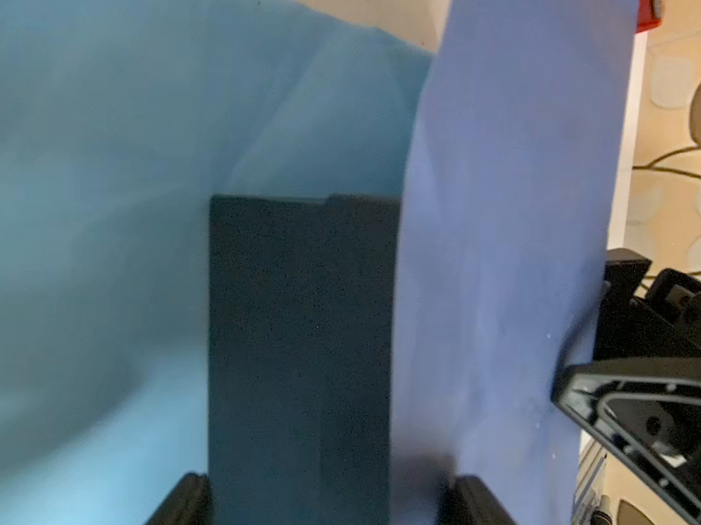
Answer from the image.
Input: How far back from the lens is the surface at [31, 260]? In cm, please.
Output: 9.4 cm
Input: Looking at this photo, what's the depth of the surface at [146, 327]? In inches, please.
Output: 4.5 in
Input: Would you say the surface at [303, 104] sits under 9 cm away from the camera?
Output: no
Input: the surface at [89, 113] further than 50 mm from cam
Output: yes
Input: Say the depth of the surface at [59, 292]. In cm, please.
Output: 9.8 cm
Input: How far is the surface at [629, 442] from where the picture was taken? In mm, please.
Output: 157 mm
